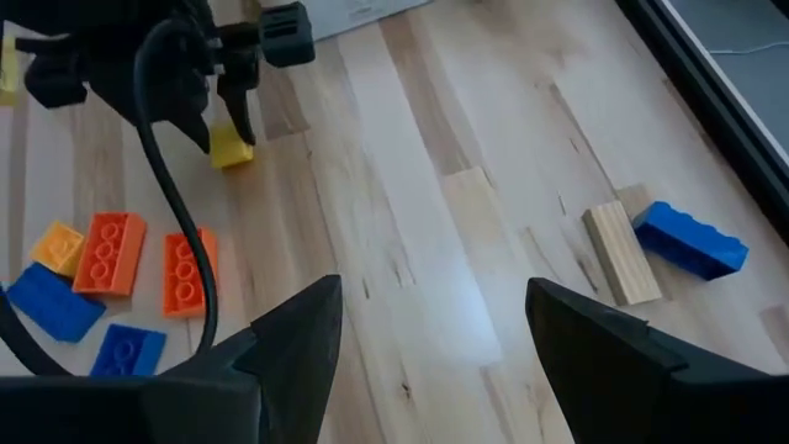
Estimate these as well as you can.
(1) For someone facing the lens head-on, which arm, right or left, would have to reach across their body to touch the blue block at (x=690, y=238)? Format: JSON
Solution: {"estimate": "right"}
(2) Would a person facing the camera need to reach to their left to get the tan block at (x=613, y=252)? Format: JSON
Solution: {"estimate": "yes"}
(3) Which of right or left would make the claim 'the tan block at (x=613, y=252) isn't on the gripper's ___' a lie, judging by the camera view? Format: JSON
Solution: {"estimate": "right"}
